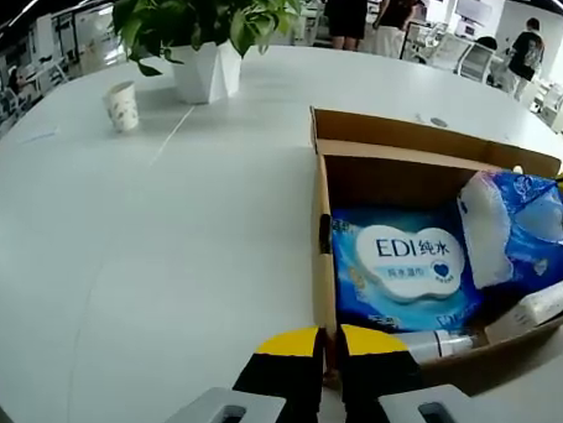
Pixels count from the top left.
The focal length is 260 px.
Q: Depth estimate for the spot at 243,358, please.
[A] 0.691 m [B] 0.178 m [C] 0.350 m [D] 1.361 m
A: [B] 0.178 m
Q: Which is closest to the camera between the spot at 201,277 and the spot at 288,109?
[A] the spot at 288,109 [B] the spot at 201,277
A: [B] the spot at 201,277
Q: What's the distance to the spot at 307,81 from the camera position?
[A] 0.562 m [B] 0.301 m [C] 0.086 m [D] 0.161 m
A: [A] 0.562 m
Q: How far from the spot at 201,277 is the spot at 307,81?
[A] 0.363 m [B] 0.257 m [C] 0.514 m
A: [C] 0.514 m
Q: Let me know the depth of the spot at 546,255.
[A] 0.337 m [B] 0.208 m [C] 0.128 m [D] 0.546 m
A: [C] 0.128 m
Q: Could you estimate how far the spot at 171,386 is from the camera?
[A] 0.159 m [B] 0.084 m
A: [A] 0.159 m
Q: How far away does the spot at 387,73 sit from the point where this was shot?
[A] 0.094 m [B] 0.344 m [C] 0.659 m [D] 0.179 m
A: [C] 0.659 m
